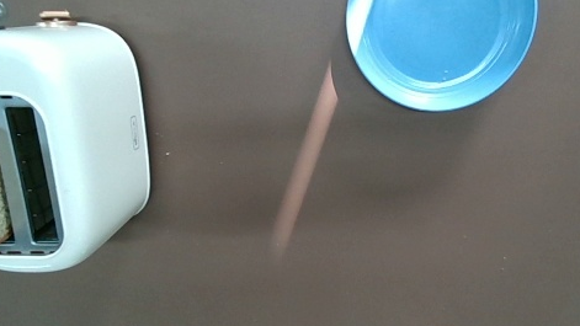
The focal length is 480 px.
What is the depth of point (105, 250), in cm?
62.0
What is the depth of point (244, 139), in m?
0.569
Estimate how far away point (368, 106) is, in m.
0.552
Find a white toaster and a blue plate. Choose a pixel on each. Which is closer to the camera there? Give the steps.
White toaster: pixel (76, 123), depth: about 41.5 cm
Blue plate: pixel (442, 10), depth: about 51.3 cm
Depths: 41.5 < 51.3
Closer to the camera: white toaster
